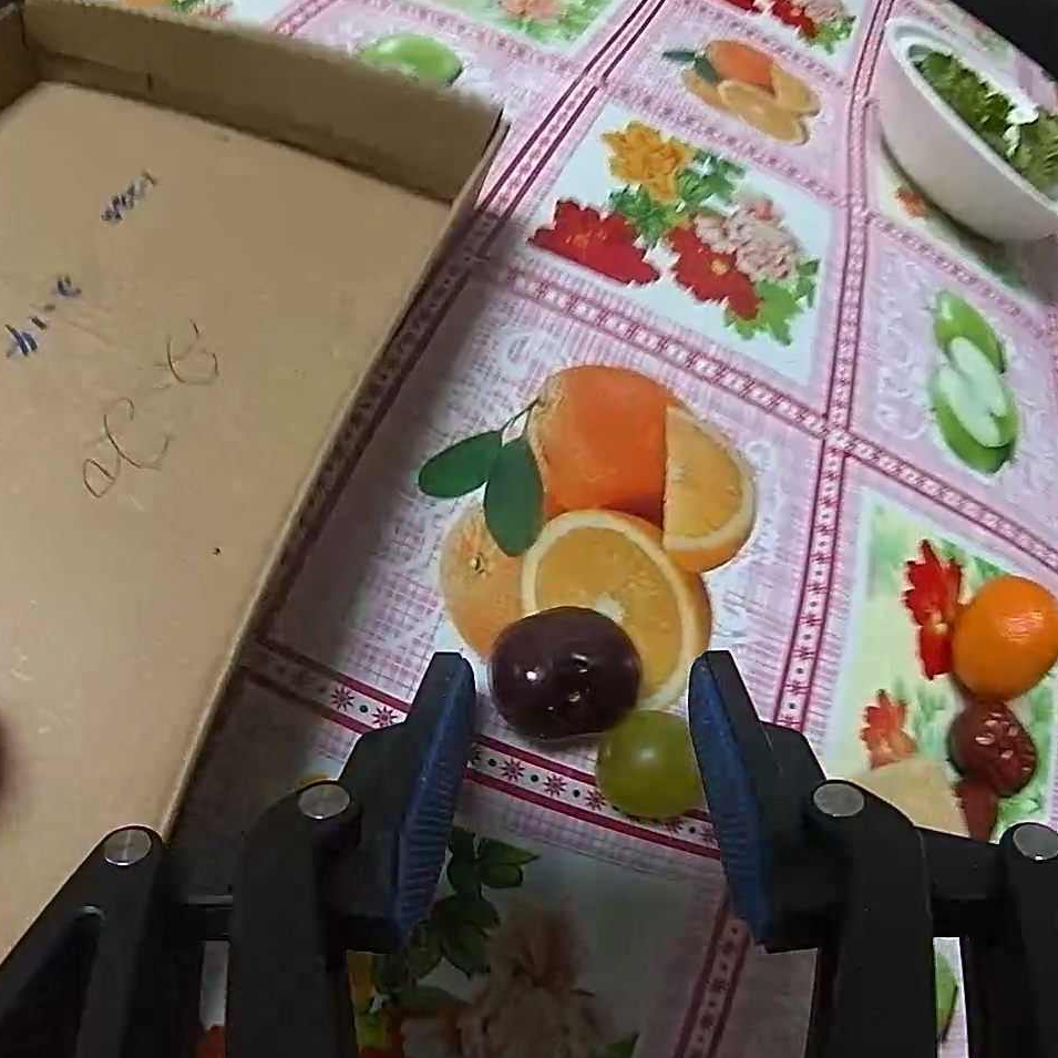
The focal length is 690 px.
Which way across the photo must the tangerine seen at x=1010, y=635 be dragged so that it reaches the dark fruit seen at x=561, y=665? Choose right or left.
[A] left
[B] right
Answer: A
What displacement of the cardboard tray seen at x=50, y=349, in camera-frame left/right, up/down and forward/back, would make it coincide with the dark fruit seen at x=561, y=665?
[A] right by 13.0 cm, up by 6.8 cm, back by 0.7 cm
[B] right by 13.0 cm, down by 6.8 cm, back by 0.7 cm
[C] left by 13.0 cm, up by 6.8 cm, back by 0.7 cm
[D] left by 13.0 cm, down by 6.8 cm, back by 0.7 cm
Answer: B
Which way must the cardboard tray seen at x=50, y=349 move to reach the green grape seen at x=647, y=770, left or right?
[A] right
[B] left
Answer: A
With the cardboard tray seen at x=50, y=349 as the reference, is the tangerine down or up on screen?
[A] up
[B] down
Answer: B
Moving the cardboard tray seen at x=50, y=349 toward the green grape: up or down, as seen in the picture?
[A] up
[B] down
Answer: B
